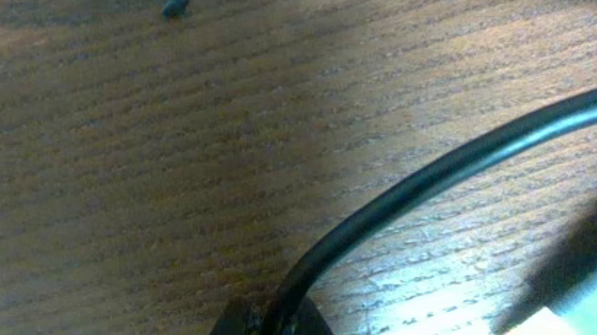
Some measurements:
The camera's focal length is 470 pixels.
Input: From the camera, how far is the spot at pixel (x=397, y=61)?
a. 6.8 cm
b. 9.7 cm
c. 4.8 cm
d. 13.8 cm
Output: b
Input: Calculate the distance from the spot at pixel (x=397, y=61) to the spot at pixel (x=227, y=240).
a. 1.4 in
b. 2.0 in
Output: b
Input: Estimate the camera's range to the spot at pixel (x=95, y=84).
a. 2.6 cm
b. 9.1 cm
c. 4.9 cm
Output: b
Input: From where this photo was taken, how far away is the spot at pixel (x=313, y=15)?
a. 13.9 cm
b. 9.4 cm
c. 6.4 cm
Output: b
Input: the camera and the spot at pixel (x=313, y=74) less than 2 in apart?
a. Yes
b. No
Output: b
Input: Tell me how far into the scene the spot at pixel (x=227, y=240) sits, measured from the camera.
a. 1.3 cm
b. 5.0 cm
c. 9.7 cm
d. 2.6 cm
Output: c
